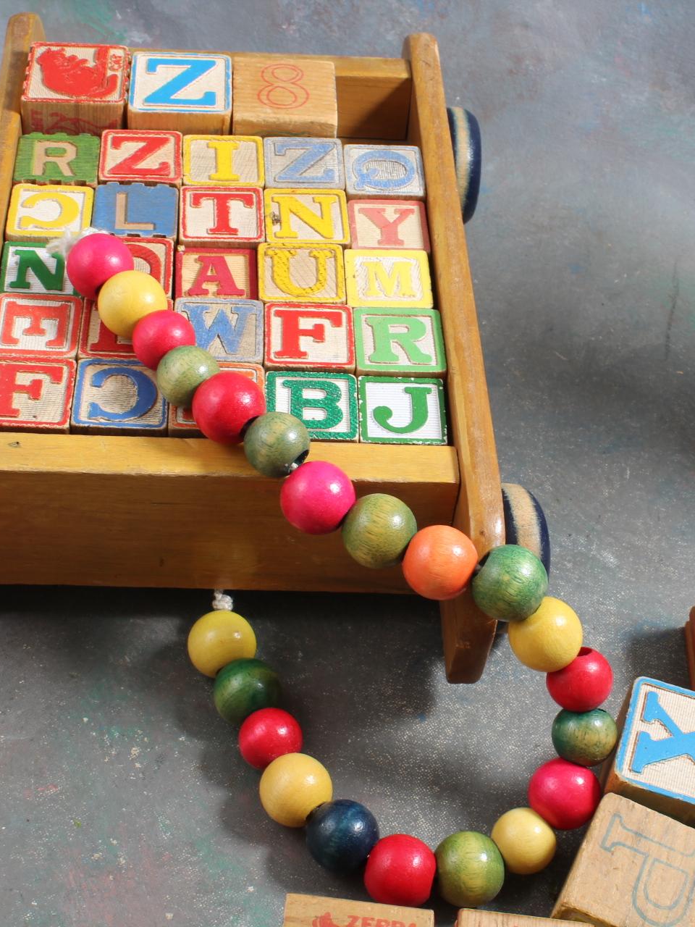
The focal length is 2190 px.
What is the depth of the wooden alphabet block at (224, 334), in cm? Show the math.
Edges: (175, 308), (263, 308)
Actual size ~ 2.8 cm
Size in the image = 263 - 175 = 88 px
Depth = focal length * actual size / size in the image = 2190 * 2.8 / 88 = 69.7 cm
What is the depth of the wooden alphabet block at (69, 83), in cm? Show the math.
Edges: (22, 88), (127, 88)
Actual size ~ 3.6 cm
Size in the image = 127 - 22 = 105 px
Depth = focal length * actual size / size in the image = 2190 * 3.6 / 105 = 75.1 cm
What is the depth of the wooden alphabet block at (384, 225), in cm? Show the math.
Edges: (349, 223), (427, 225)
Actual size ~ 2.6 cm
Size in the image = sqrt((427 - 349)**2 + (225 - 223)**2) = 78 px
Depth = focal length * actual size / size in the image = 2190 * 2.6 / 78 = 73.0 cm
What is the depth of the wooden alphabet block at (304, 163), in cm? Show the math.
Edges: (264, 162), (343, 163)
Actual size ~ 2.7 cm
Size in the image = sqrt((343 - 264)**2 + (163 - 162)**2) = 79 px
Depth = focal length * actual size / size in the image = 2190 * 2.7 / 79 = 74.8 cm
